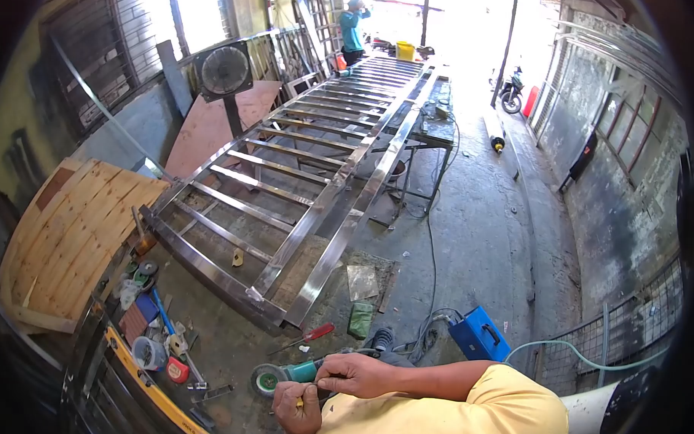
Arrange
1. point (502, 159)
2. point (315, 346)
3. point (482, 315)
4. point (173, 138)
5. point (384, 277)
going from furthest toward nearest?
point (502, 159) > point (173, 138) > point (482, 315) > point (384, 277) > point (315, 346)

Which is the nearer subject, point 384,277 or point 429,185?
point 384,277

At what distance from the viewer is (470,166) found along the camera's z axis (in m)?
2.174

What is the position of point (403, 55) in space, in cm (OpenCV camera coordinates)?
(65.6, -181.0, 213.6)

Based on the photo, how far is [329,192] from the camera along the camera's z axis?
33.49 inches

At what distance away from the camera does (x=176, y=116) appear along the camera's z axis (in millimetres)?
1419

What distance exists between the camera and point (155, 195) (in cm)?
135.9

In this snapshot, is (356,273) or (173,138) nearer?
(356,273)

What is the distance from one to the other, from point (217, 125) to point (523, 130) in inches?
163.73

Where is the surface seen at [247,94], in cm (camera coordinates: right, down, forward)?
(-97.3, -120.5, 193.4)

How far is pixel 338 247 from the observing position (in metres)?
0.701

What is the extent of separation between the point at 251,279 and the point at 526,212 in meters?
2.364

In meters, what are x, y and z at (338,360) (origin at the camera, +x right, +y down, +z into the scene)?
(-0.011, 0.221, 0.311)

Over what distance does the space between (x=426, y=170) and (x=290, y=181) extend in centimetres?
124.4

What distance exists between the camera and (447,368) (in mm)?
304

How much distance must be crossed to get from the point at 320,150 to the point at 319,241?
1295 mm

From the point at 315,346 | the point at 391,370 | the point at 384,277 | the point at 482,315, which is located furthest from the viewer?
the point at 482,315

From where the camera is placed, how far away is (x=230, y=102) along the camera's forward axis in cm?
139.4

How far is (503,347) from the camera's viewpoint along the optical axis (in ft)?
3.100

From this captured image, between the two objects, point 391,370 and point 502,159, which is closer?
point 391,370

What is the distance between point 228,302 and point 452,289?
1351mm

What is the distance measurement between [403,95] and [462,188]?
3.408 feet

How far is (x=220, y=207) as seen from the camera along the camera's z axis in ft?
2.904
